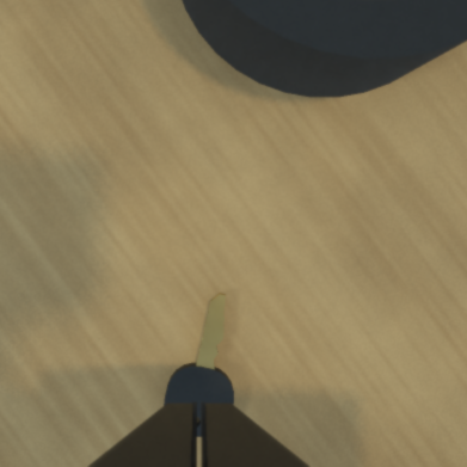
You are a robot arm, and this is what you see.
Question: how far is the hand from the roll of tape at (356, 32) at the finger tips
In cm, please. No need to be exact.
Answer: 10 cm

Question: Does the point at (452, 44) lie on the left-hand or right-hand side of the gripper?
Answer: right

Question: how far ahead along the gripper direction is the key
In cm, please. No need to be exact.
Answer: 4 cm

Question: In image terms, is the point at (100, 256) left of the end effector? (yes/no)
Answer: yes

Question: Determine the left-right offset of the point at (167, 288) from the fingertips. In cm, please. No need to be exact.
Answer: 1 cm to the left

